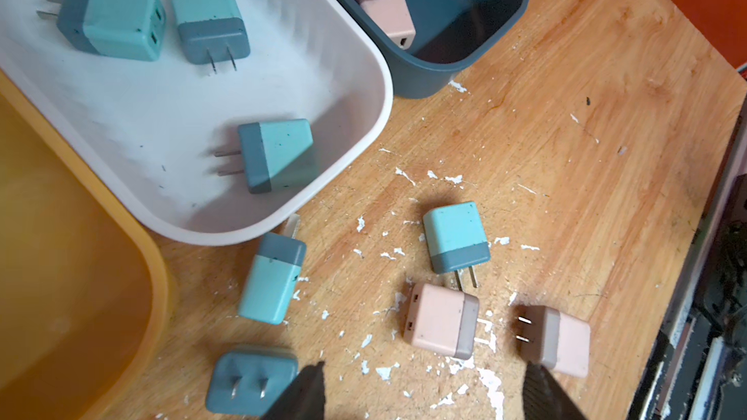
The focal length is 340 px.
Query: In the gripper frame, what's the up/down move from the current aim to the white tray at (144, 118), in centimetres?
Result: Up by 2.2 centimeters.
Query: Range to the yellow tray at (48, 277), in centimetres?
Result: 19.3 centimeters.
Query: Am I to the right of the teal plug at (109, 18), meaning I should slide left? Yes or no?
Result: Yes.
Query: I need the approach-axis distance from the fingertips to the teal plug at (109, 18). [centimetres]
Result: 17.6 centimeters.
Query: Suppose you drive the end effector forward by 30 centimeters. Would you still come up short of the white tray at (144, 118)? Yes or no?
Result: No.
Query: Please say if the yellow tray at (48, 277) is on the left or right of the tool.
Result: Left.
